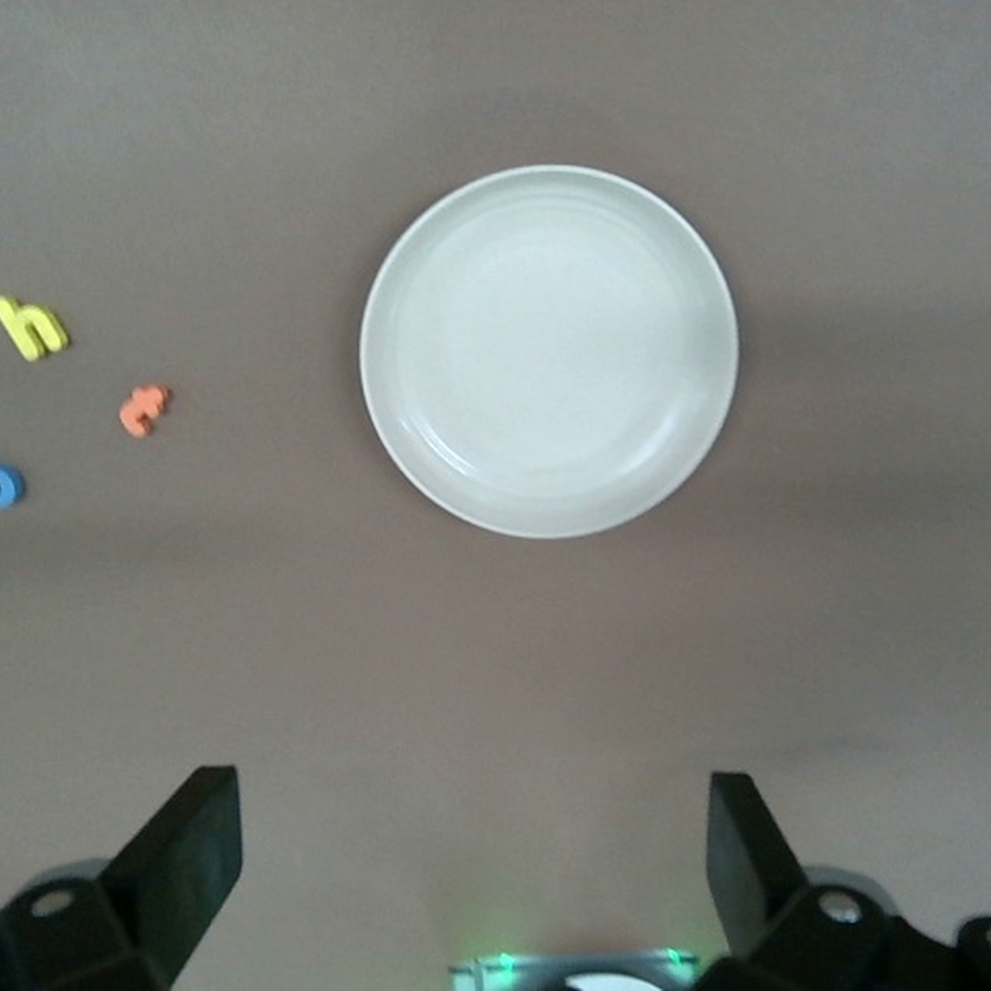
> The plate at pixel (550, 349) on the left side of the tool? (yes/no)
no
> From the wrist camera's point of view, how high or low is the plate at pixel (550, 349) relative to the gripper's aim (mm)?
up 108
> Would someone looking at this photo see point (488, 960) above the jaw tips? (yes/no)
no
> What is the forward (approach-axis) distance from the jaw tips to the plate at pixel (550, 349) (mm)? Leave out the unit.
288
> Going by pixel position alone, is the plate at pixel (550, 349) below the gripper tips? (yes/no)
no
